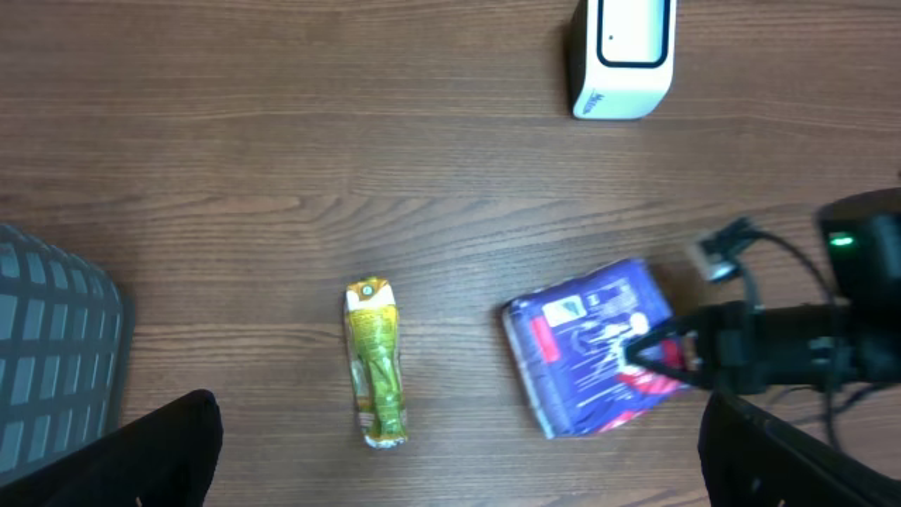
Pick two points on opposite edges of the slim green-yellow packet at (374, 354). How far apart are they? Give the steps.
Real size ≈ 13.5 cm
Edge pixels: (368, 279), (382, 446)
Size in pixels = sqrt((382 - 368)^2 + (446 - 279)^2) = 168 px
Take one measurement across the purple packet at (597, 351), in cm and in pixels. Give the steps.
Real size ≈ 12.7 cm
Edge pixels: (572, 279), (623, 423)
Size in pixels = sqrt((623 - 572)^2 + (423 - 279)^2) = 153 px
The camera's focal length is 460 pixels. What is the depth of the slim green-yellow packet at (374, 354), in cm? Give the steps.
Distance = focal length * real size / size in pixels = 460 * 13.5 / 168 = 37.0 cm
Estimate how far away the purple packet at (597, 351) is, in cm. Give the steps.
Distance = focal length * real size / size in pixels = 460 * 12.7 / 153 = 38.2 cm
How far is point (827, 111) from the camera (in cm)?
52.6
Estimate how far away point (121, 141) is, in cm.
44.0
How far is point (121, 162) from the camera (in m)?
0.436
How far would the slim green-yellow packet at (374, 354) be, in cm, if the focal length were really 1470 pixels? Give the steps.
Distance = focal length * real size / size in pixels = 1470 * 13.5 / 168 = 118.1 cm
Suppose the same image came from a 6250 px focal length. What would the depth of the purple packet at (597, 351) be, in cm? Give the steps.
Distance = focal length * real size / size in pixels = 6250 * 12.7 / 153 = 518.8 cm
